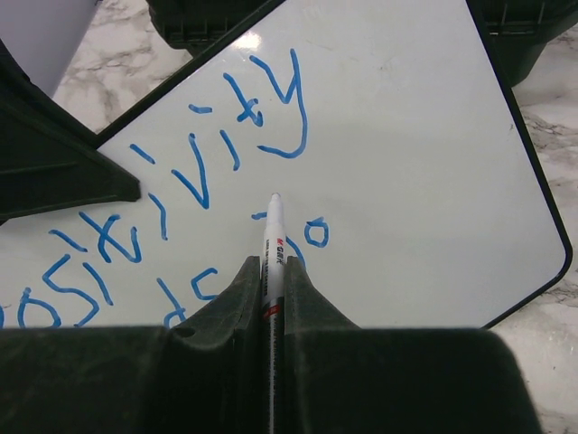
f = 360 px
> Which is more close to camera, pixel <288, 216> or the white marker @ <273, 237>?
The white marker @ <273, 237>.
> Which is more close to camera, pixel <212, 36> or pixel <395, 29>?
Pixel <395, 29>.
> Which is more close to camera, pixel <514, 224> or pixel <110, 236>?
Pixel <110, 236>.
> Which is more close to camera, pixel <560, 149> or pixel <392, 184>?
Pixel <392, 184>.
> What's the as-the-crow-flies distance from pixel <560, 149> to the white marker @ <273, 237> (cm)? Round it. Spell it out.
Thirty-four centimetres.
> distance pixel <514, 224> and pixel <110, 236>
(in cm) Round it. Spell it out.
Twenty-nine centimetres.
